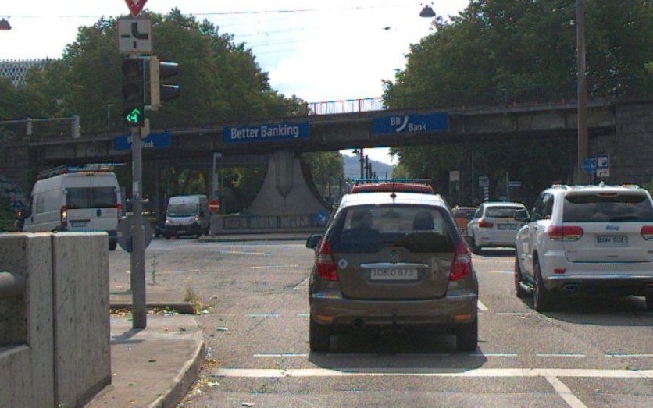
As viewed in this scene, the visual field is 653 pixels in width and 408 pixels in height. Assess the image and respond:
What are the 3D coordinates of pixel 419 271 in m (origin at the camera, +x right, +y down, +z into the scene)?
(0.96, 0.67, 13.03)

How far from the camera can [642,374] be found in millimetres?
10701

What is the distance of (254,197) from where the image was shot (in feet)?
253

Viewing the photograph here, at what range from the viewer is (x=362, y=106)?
2896 inches

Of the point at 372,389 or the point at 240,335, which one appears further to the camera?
the point at 240,335

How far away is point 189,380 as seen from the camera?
965 centimetres

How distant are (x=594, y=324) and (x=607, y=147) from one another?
49.8 metres

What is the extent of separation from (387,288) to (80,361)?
5.20 metres

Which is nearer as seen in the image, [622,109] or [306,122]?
[622,109]

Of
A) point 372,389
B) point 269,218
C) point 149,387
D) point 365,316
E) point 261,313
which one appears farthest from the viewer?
point 269,218

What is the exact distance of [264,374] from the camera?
10.6 m

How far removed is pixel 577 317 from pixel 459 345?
3.69 m

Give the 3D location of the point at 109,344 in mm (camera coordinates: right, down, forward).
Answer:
(-1536, 954, 9133)

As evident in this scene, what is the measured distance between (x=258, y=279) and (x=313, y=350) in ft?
38.2

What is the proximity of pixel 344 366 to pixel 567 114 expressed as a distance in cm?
5581

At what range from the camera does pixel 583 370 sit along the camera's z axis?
1079 cm

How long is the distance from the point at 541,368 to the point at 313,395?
2504 millimetres

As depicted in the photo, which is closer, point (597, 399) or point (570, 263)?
point (597, 399)

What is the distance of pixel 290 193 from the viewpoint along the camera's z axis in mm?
76917

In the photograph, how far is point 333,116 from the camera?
73.3 meters

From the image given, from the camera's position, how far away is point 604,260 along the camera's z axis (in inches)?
691

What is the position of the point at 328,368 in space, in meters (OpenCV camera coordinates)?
(0.02, 1.38, 11.10)

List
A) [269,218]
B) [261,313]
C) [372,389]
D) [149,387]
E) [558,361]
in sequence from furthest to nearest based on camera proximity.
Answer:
[269,218] → [261,313] → [558,361] → [372,389] → [149,387]
